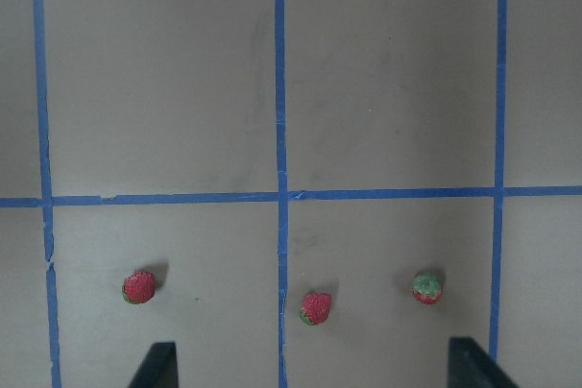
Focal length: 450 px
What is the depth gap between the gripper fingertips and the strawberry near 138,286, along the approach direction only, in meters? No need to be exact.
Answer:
0.28
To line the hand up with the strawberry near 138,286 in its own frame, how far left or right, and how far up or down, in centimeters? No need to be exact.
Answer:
15 left and 7 down
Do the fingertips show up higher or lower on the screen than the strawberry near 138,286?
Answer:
lower
